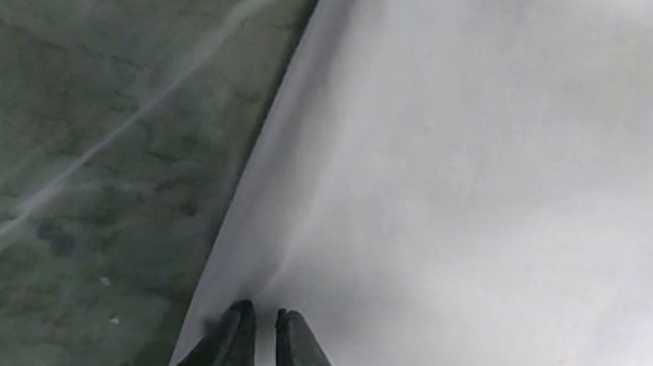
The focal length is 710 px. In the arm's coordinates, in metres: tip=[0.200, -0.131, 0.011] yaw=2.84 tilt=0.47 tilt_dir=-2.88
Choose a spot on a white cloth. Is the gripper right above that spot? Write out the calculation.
White cloth: at (554, 190)
Going straight down, the gripper lands at: (260, 321)
Gap right in the image ≈ 0.066 m
Gap up in the image ≈ 0.021 m
Image right, in the arm's axes = (cos(yaw), sin(yaw)) = (cos(2.84), sin(2.84)) = (-0.955, 0.297)
Image up, in the arm's axes = (-sin(yaw), cos(yaw)) = (-0.297, -0.955)
Move = gap right * image right + gap up * image up = 0.066 * (-0.955, 0.297) + 0.021 * (-0.297, -0.955) = (-0.069, 0.000) m
New position = tip + move = (0.200, -0.131) + (-0.069, 0.000) = (0.131, -0.131) m
Length of the move = sqrt((-0.069)^2 + 0.000^2) = 0.069 m
Lined up (within 0.02 m)? 0.069 >= 0.02, so no
